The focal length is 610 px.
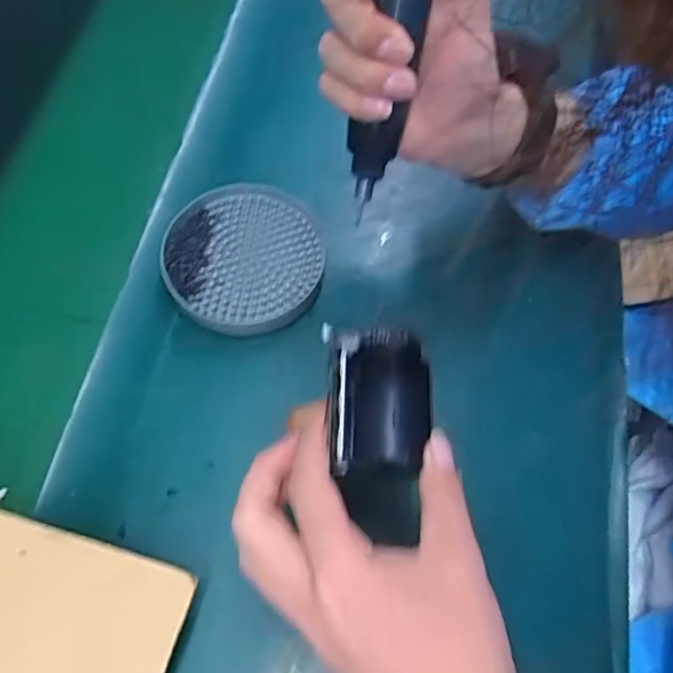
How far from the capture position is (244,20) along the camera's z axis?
522 mm

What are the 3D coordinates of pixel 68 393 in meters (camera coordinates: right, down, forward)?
(-0.186, 0.039, 0.419)

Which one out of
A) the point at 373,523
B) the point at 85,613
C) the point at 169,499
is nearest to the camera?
the point at 373,523

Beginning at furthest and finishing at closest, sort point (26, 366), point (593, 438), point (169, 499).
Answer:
point (593, 438)
point (26, 366)
point (169, 499)

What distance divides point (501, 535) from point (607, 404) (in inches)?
5.16

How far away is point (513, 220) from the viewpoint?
478 mm

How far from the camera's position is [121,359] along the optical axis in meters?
0.406

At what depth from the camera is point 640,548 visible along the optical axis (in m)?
0.454

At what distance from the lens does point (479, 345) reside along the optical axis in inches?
19.71

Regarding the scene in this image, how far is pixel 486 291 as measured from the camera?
496mm

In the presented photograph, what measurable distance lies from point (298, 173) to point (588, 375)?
0.927 ft

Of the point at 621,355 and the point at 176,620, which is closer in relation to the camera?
the point at 176,620

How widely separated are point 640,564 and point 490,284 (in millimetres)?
238

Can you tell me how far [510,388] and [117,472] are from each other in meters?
0.305

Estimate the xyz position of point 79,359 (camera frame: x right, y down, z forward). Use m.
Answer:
(-0.181, 0.016, 0.428)

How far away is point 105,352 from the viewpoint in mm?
407

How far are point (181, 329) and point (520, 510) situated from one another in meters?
0.284

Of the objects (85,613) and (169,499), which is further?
(169,499)

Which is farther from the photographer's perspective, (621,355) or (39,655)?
(621,355)

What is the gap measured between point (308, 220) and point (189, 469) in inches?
7.82

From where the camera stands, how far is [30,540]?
1.039 ft

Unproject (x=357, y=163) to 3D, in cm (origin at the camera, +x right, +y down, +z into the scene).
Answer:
(1.2, -10.1, 35.5)

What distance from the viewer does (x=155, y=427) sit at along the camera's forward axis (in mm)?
390
